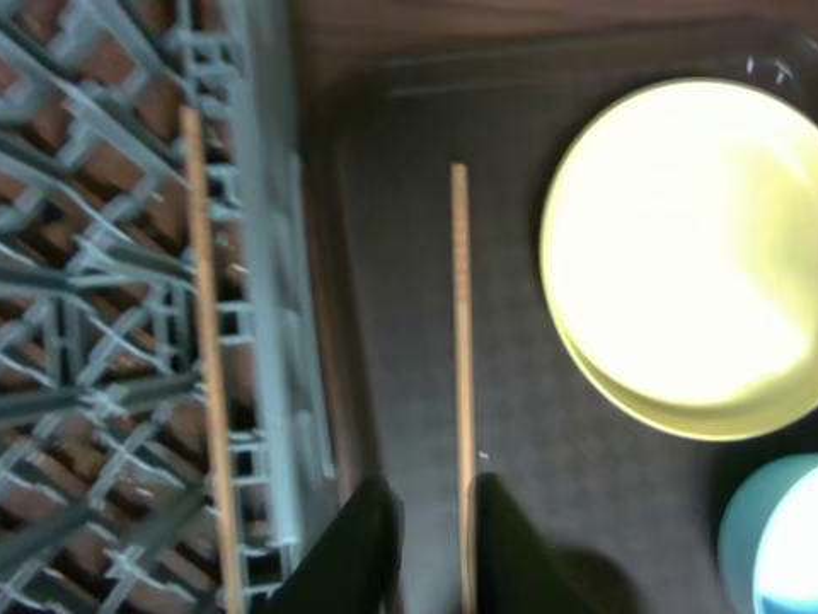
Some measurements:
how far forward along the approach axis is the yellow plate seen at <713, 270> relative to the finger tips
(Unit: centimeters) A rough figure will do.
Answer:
The fingertips would draw level with the yellow plate seen at <713, 270> after a forward move of 21 centimeters.
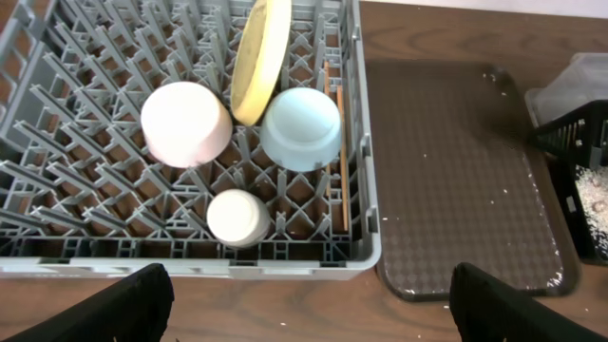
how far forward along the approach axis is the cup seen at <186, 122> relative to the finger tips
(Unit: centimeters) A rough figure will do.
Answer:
The fingertips would draw level with the cup seen at <186, 122> after a forward move of 30 centimeters.
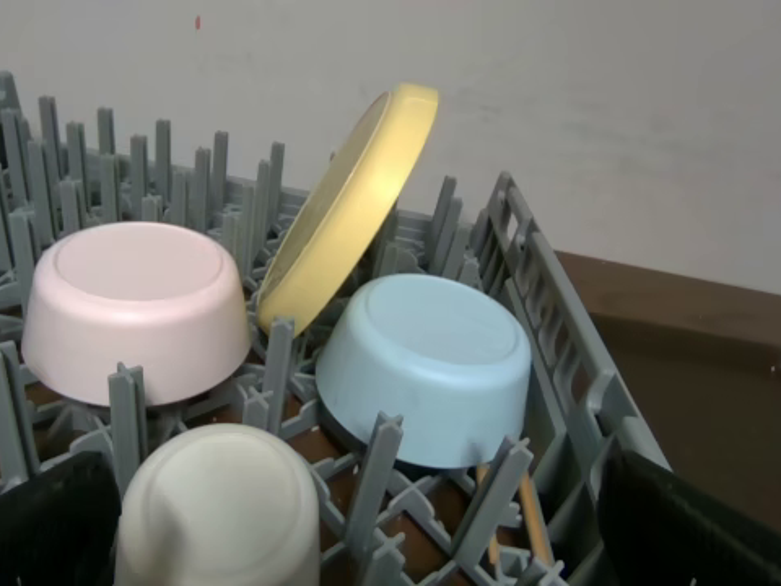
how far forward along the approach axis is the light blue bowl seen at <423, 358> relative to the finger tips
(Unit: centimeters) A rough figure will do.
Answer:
The fingertips would draw level with the light blue bowl seen at <423, 358> after a forward move of 13 centimeters.
